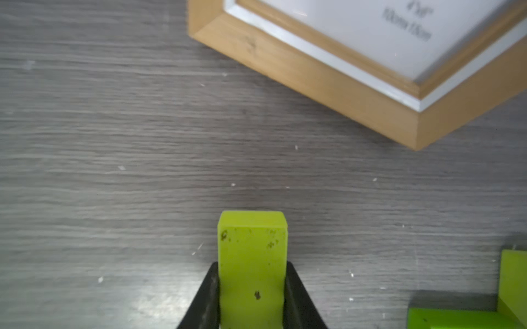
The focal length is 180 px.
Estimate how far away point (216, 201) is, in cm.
10.3
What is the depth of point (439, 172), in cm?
10.7
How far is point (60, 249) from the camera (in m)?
0.10
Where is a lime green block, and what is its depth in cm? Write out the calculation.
Location: (251, 232)
Endpoints: (218, 269), (285, 269)
Apparent size = 285 - 218 = 67 px
Real size ≈ 2.8 cm
Distance from the camera = focal length * real size / apparent size = 180 * 2.8 / 67 = 7.5 cm
